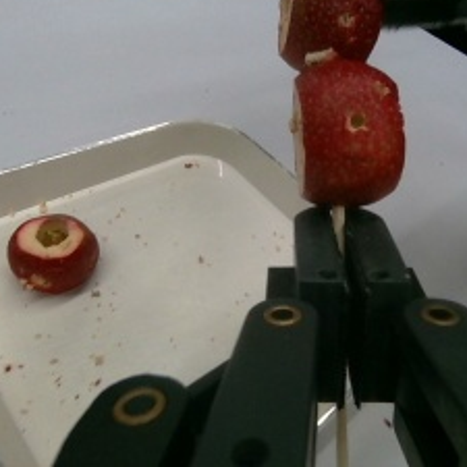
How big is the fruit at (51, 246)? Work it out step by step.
Physical span: about 2.8 cm
Edge pixels: (44, 217), (63, 292)
Apparent span = sqrt((63 - 44)^2 + (292 - 217)^2) = 77 px
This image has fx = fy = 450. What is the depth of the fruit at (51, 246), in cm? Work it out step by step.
Depth = focal length * physical span / apparent span = 450 * 2.8 / 77 = 16.4 cm
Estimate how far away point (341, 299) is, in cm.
7.6
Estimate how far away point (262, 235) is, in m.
0.210
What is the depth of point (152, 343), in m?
0.160
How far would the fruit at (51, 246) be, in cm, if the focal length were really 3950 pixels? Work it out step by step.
Depth = focal length * physical span / apparent span = 3950 * 2.8 / 77 = 143.6 cm
